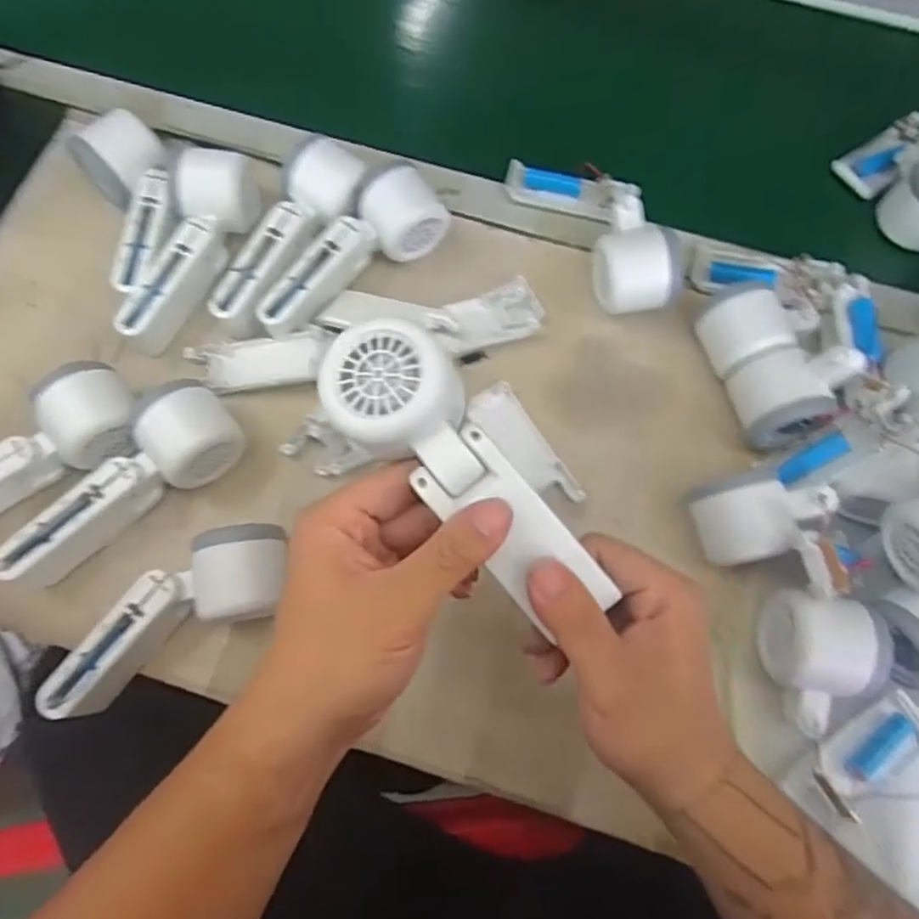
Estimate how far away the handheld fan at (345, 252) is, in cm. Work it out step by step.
Edge pixels: (257, 316), (445, 206)
True size: about 16.6 cm
Apparent size = sqrt((445 - 257)^2 + (316 - 206)^2) = 218 px
Focal length: about 640 px
Distance from the camera = focal length * true size / apparent size = 640 * 16.6 / 218 = 48.7 cm
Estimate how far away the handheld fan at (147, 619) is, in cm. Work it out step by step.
Edge pixels: (37, 691), (286, 550)
True size: about 17.9 cm
Apparent size = sqrt((286 - 37)^2 + (691 - 550)^2) = 286 px
Distance from the camera = focal length * true size / apparent size = 640 * 17.9 / 286 = 40.1 cm
